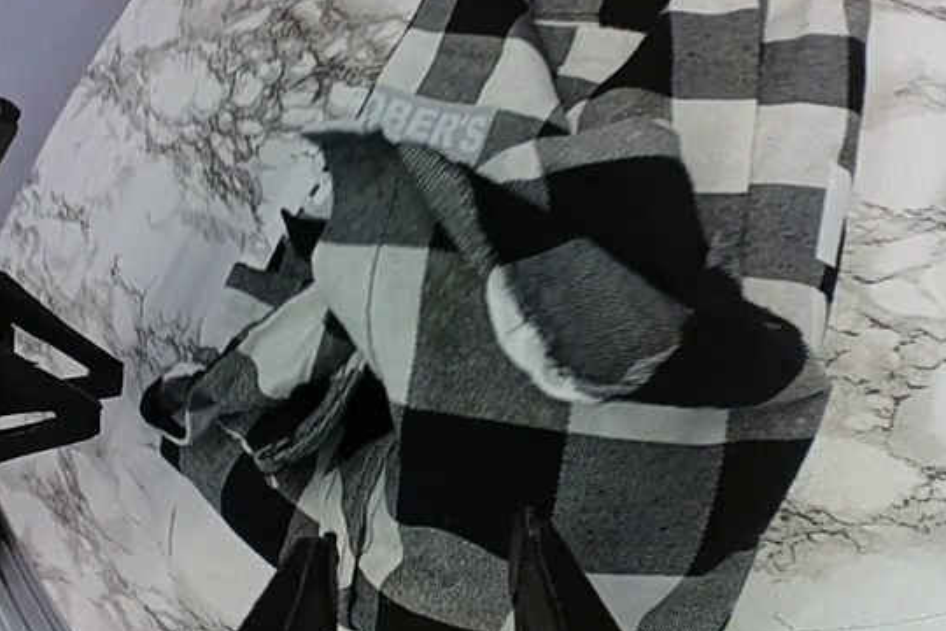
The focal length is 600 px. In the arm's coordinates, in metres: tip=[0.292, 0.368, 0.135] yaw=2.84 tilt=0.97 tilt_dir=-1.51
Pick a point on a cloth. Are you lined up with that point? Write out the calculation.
Cloth: pixel (570, 270)
Spot straight below the gripper: (568, 530)
Gap right in the image ≈ 0.027 m
Gap up in the image ≈ 0.058 m
Image right, in the arm's axes = (cos(yaw), sin(yaw)) = (cos(2.84), sin(2.84)) = (-0.955, 0.297)
Image up, in the arm's axes = (-sin(yaw), cos(yaw)) = (-0.297, -0.955)
Move = gap right × image right + gap up × image up = 0.027 × (-0.955, 0.297) + 0.058 × (-0.297, -0.955) = (-0.043, -0.047) m
Target = tip + move = (0.292, 0.368) + (-0.043, -0.047) = (0.249, 0.321) m
Distance to move = √((-0.043)² + (-0.047)²) = 0.064 m
Lined up (within 0.02 m)? 0.064 ≥ 0.02, so no
